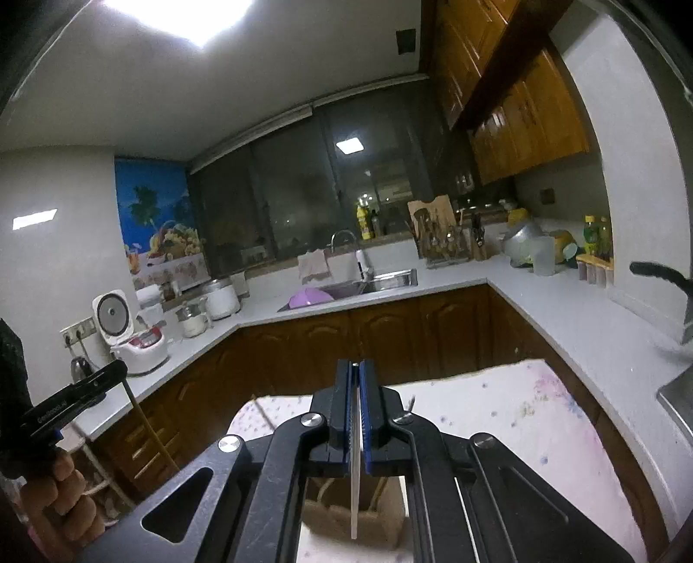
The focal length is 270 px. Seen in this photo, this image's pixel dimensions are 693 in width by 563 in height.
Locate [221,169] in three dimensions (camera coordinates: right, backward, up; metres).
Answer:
(-1.183, -2.017, 1.166)

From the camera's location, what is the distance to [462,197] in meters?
1.683

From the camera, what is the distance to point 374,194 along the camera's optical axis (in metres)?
1.832

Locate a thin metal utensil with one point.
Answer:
(356, 485)

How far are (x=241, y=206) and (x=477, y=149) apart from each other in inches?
75.35

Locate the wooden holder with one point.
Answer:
[347,520]

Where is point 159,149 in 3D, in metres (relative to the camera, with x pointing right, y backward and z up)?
(-1.566, -1.489, 1.200)

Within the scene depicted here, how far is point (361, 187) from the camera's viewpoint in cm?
184.3

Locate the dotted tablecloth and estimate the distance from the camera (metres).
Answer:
(520, 416), 0.398 metres

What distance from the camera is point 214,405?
118.5 centimetres

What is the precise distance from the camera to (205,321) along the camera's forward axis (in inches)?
60.02

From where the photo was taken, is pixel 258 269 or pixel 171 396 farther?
pixel 258 269

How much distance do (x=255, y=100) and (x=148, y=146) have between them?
0.925 meters

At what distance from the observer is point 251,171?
1985 millimetres

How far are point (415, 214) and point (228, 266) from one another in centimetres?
167.6

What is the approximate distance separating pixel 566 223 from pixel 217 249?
265.6cm

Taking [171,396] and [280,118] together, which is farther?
[280,118]

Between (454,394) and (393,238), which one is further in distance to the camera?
(393,238)

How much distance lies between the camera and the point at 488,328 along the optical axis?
122.3 centimetres

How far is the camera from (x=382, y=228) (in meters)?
1.855
